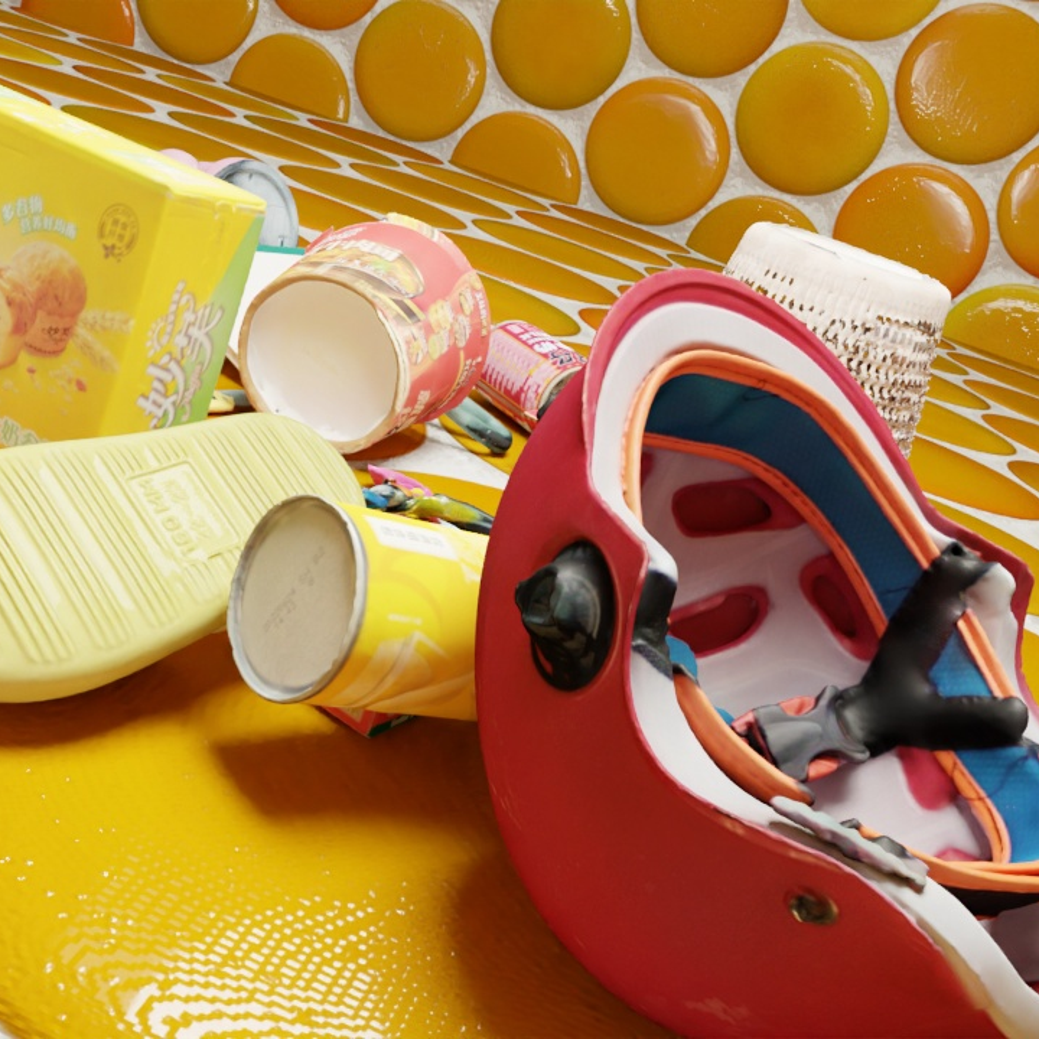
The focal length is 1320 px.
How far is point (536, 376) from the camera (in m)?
0.938
